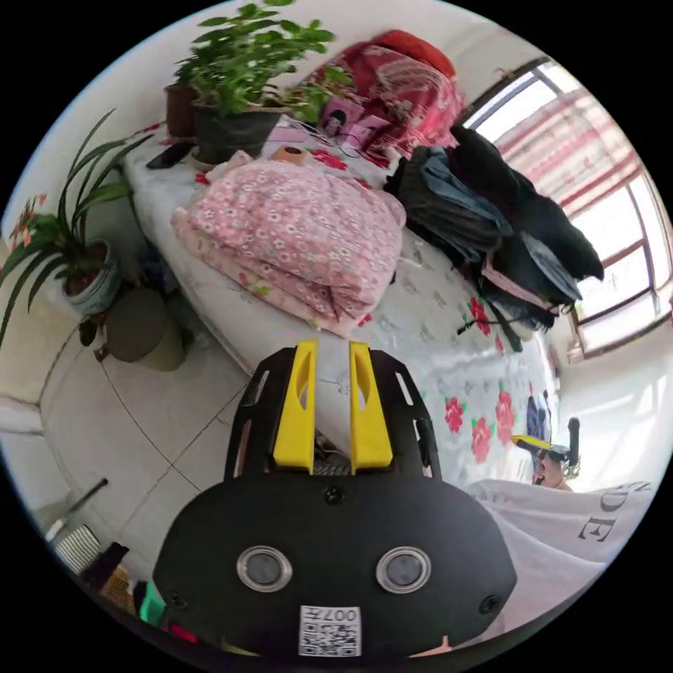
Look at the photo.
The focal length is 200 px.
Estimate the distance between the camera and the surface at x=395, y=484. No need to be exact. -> approx. 48 millimeters
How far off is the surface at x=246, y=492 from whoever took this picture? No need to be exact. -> approx. 44 millimeters
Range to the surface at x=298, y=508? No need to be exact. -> approx. 42 millimeters
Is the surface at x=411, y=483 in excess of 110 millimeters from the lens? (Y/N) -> N
